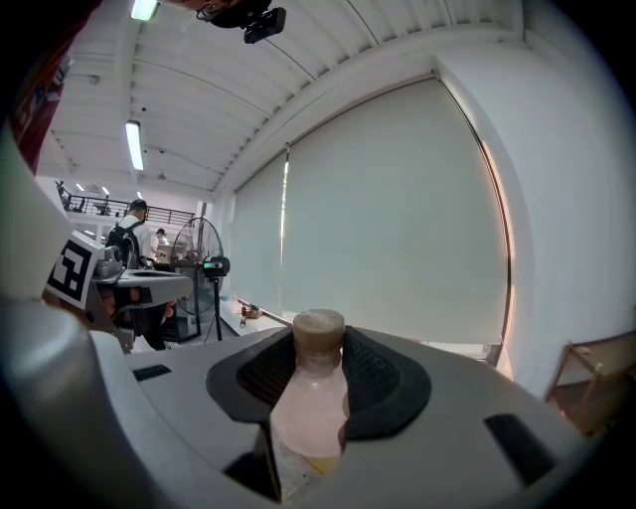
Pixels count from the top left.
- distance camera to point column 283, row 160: 173 cm
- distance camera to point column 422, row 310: 71 cm
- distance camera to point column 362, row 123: 103 cm
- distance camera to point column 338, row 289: 107 cm
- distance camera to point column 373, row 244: 93 cm
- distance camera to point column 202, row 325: 200 cm
